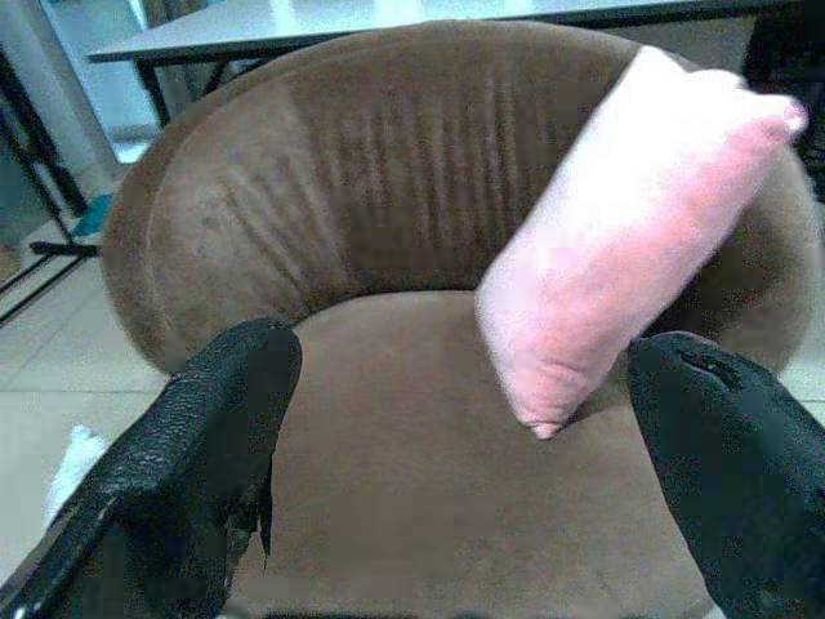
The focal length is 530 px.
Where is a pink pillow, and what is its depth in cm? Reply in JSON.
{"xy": [630, 245], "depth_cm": 48.4}
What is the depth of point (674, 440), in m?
0.086
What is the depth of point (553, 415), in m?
0.574
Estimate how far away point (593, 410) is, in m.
0.617
